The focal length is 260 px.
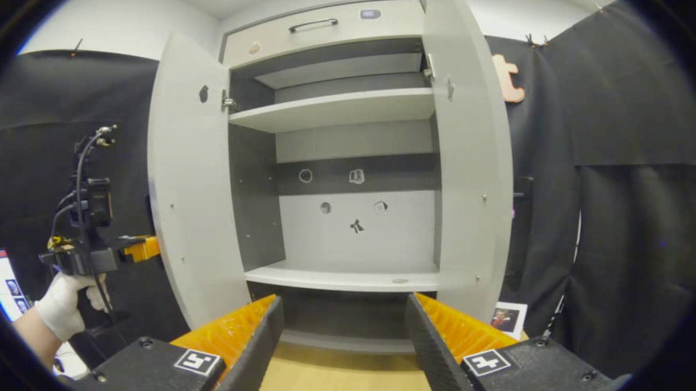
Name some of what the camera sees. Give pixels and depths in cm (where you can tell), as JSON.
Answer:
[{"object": "white shelf", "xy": [347, 276], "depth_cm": 63.6}, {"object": "photo card", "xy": [506, 318], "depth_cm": 58.0}, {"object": "grey shoe cabinet", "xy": [340, 26], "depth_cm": 45.4}, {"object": "lit screen", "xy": [1, 283]}]

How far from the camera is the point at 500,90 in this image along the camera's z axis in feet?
0.591

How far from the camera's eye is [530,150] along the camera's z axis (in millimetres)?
867

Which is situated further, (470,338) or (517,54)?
(517,54)

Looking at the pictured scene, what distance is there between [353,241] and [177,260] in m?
0.611

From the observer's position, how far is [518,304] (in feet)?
2.050

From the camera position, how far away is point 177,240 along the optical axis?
36.9cm

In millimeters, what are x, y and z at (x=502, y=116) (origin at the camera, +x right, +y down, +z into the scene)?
(138, -81, 184)

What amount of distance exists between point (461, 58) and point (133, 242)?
1.934ft

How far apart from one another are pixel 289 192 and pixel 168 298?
40.19 inches

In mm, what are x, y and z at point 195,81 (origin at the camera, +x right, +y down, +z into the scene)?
(-319, -278, 406)

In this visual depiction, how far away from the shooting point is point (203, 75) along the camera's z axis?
430 millimetres

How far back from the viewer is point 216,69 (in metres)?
0.475

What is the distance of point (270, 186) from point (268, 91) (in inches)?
14.58

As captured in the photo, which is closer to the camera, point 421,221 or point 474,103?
point 474,103

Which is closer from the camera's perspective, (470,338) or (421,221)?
(470,338)

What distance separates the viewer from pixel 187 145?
40.9 cm

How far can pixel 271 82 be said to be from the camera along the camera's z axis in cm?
71.3
